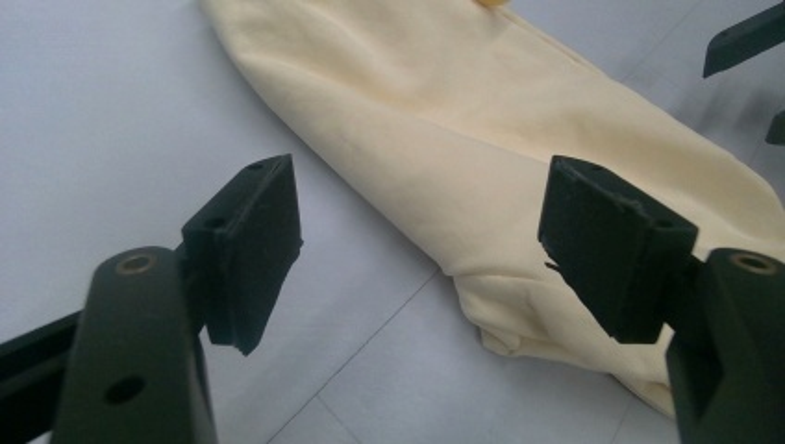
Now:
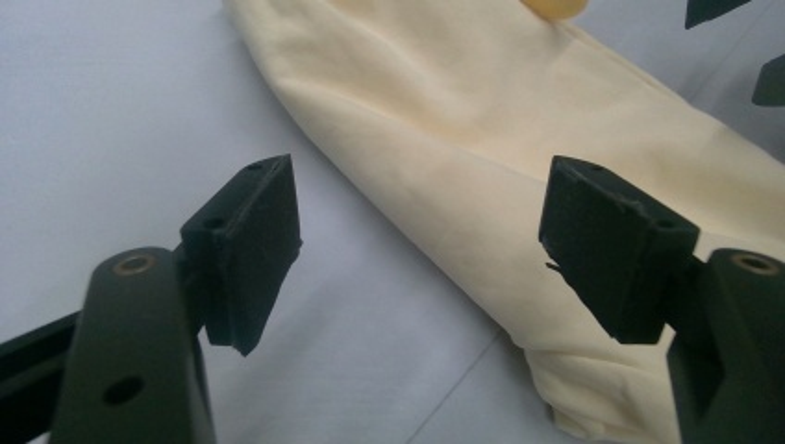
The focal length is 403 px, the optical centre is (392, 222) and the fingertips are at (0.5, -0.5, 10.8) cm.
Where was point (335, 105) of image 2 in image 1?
[290, 75]
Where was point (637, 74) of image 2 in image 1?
[566, 53]
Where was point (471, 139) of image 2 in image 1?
[414, 107]
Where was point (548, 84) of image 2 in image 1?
[486, 61]
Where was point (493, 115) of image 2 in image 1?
[434, 86]
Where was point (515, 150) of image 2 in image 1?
[455, 116]
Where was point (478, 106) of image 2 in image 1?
[420, 78]
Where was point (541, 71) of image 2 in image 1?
[479, 50]
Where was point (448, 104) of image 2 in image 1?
[393, 77]
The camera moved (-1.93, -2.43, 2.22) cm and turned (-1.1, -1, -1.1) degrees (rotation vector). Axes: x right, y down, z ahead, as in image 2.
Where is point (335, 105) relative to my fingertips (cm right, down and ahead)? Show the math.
In image 1: (290, 75)
Lens distortion: small
Corrected for the turn = (290, 75) rotated by (1.1, 1, 1.1) degrees = (300, 65)
Disparity in y = 65 − 105 = -40 px
Pixels from centre = 65 − 222 = -157 px
Depth = (focal length × move down − pixels from centre × move ahead) / disparity = (403 × (-2.43) − (-157) × 2.22) / (-40) = (-979.29 − (-348.54)) / (-40) = -630.75 / (-40) = 15.8 cm
Right of the camera = (x − centre x) × depth / focal length = (335 − 392) × 15.8 / 403 = -2.2 cm
Down from the camera = (y − centre y) × depth / focal length = (105 − 222) × 15.8 / 403 = -4.6 cm
Offset = (right, down, depth) − fingertips = (-2.2, -4.6, 15.8) − (0.5, -0.5, 10.8) = (-2.7, -4.1, 5.0) cm
Would closing now pinch that exact spot? no
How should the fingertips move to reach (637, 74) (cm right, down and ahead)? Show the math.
In image 1: (566, 53)
Lens distortion: small
Corrected for the turn = (566, 53) rotated by (1.1, 1, 1.1) degrees = (579, 46)
Disparity in x = 579 − 637 = -58 px
Pixels from centre = 579 − 392 = 187 px
Depth = (focal length × move right − pixels from centre × move ahead) / disparity = (403 × (-1.93) − 187 × 2.22) / (-58) = (-777.79 − 415.14) / (-58) = -1192.93 / (-58) = 20.6 cm
Right of the camera ≈ 12.7 cm
Down from the camera ≈ -7.6 cm
Offset = (right, down, depth) − fingertips = (12.7, -7.6, 20.6) − (0.5, -0.5, 10.8) = (12.2, -7.1, 9.8) cm
Would closing now pinch that exact spot? no
